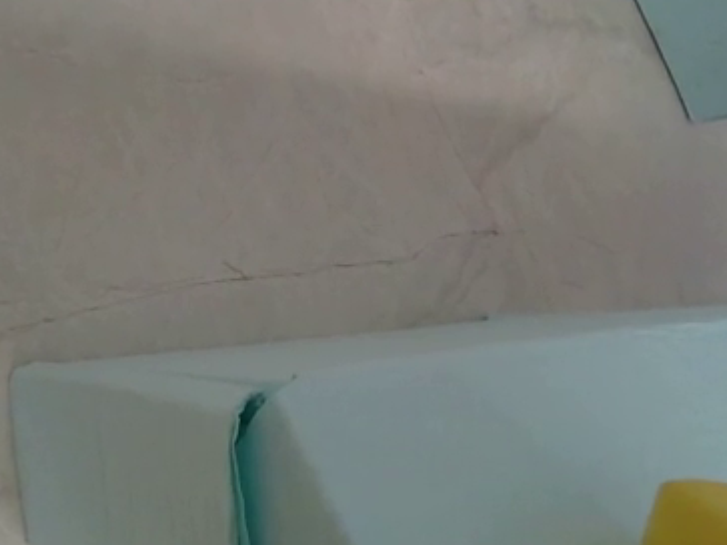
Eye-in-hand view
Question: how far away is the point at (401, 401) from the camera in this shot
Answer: 9.8 centimetres

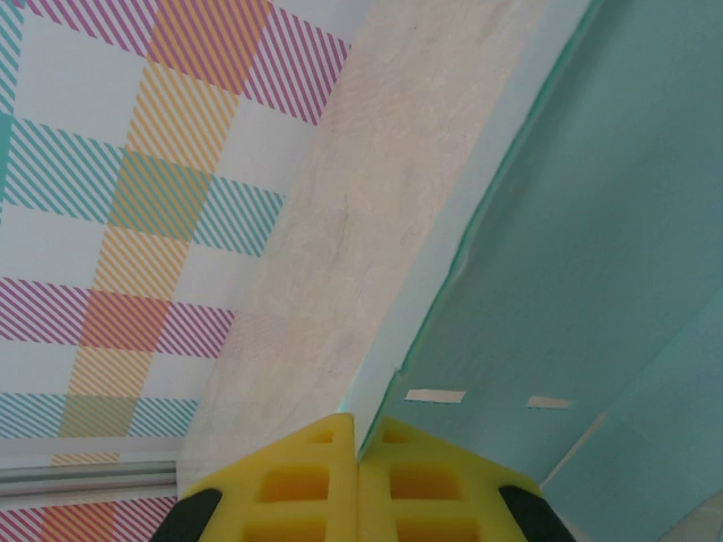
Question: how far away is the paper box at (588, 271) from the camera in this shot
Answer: 10.8 centimetres

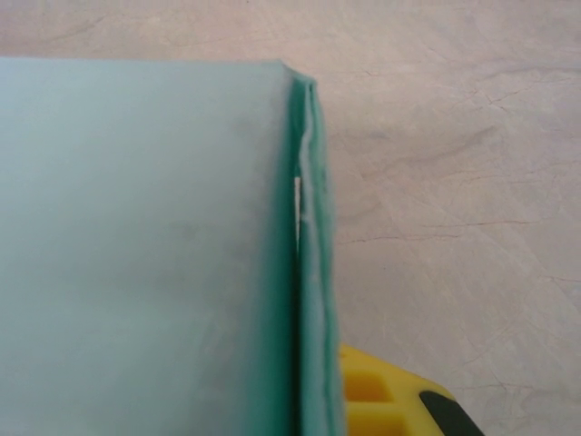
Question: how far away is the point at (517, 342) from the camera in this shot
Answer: 17.1 centimetres

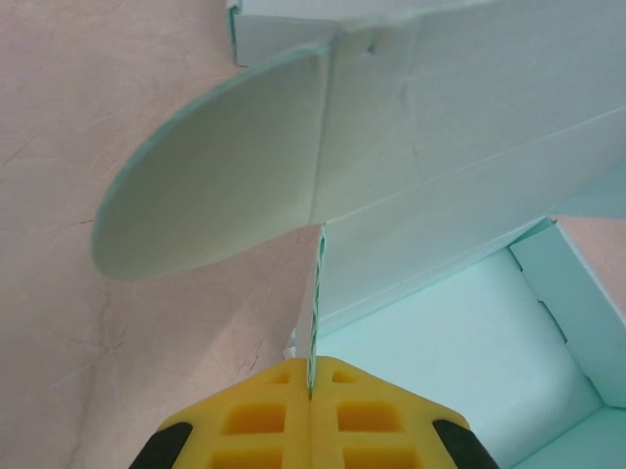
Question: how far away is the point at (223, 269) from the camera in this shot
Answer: 20.5 centimetres

